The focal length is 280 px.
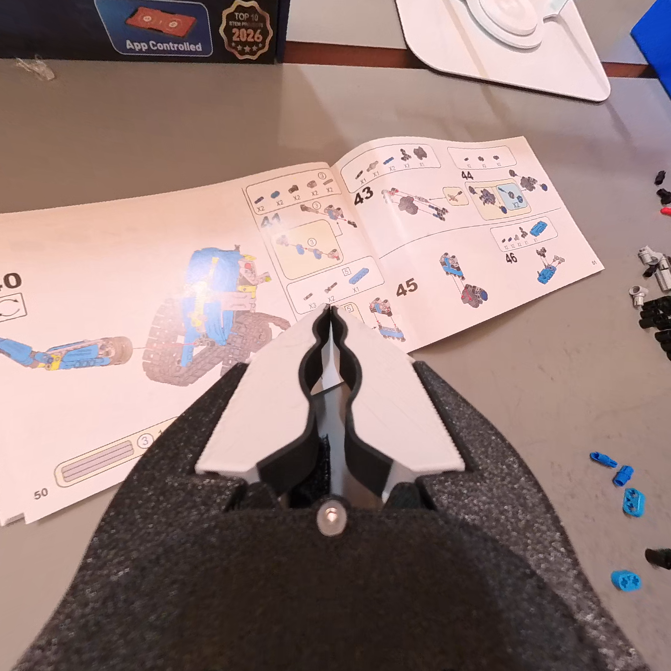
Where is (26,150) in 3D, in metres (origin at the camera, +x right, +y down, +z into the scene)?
(-0.154, -0.092, 0.140)

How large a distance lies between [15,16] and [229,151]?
0.347ft

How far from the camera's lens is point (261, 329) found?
5.74 inches

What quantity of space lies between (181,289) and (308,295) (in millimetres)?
64

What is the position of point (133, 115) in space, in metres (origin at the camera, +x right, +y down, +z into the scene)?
(-0.114, -0.124, 0.158)

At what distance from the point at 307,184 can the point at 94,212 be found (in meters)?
0.112

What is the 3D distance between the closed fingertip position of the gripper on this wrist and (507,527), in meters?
0.116

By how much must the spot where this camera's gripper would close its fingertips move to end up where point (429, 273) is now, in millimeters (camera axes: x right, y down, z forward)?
(55, -22, 11)

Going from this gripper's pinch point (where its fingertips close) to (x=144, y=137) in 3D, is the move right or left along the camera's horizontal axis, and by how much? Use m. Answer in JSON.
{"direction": "left", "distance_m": 0.106}

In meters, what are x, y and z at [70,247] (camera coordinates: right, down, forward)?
(-0.126, -0.042, 0.133)

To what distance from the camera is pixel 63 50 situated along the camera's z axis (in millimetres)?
152

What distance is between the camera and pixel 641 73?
313mm

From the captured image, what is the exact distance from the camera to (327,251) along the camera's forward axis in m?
0.163

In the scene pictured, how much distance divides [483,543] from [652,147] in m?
0.433

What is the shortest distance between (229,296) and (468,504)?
13.3 centimetres

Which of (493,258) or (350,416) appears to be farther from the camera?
(493,258)

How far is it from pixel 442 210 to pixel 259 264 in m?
0.120

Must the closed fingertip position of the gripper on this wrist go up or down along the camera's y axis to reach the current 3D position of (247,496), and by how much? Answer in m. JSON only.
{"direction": "down", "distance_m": 0.048}

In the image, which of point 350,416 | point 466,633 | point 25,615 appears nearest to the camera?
point 466,633

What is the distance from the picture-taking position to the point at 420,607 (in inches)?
1.63

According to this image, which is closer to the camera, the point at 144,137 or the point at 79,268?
the point at 79,268

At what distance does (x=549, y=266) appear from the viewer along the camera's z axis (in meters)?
0.203

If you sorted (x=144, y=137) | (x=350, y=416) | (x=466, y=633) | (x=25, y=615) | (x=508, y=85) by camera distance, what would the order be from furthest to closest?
(x=508, y=85) > (x=144, y=137) > (x=25, y=615) > (x=350, y=416) > (x=466, y=633)

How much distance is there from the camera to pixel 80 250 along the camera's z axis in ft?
0.441

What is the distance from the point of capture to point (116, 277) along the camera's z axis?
135 mm

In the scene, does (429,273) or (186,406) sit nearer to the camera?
(186,406)

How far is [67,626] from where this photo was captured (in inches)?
1.67
